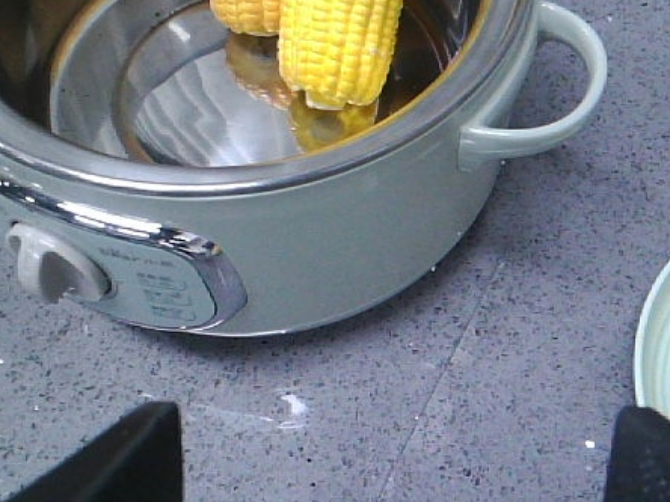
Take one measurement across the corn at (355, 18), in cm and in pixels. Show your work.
Real size ≈ 4.9 cm
Edges: (283, 3), (397, 27)
Size in the image = √((397 − 283)² + (27 − 3)²) = 116 px
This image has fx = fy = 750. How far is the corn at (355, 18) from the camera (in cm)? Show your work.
Depth = focal length × real size / size in the image = 750 × 4.9 / 116 = 31.7 cm
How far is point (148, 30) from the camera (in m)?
0.378
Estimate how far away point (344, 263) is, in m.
0.286
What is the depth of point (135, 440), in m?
0.099
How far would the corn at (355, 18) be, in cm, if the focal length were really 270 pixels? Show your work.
Depth = focal length × real size / size in the image = 270 × 4.9 / 116 = 11.4 cm
